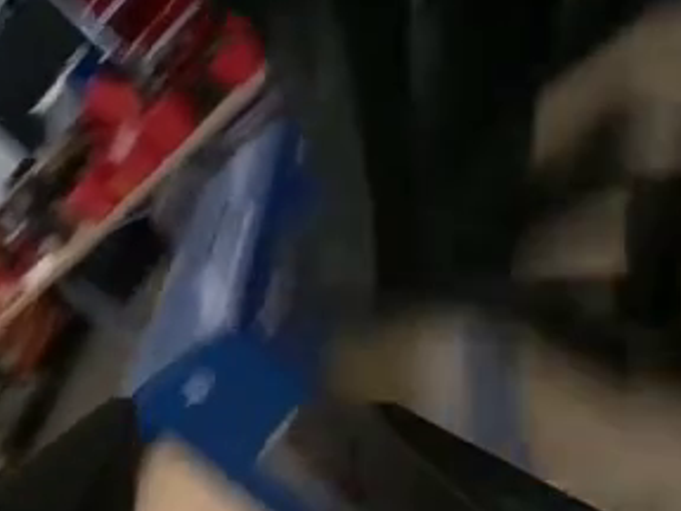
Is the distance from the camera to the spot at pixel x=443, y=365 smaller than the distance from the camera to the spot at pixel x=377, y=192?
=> no
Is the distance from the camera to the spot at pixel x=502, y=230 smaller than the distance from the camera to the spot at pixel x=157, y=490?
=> yes
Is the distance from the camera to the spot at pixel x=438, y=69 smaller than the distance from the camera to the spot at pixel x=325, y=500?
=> yes
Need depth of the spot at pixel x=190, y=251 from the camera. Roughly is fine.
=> 344 mm
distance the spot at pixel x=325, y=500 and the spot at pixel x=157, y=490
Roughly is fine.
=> 398 mm
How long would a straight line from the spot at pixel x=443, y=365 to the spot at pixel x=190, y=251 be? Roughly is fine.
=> 132 mm
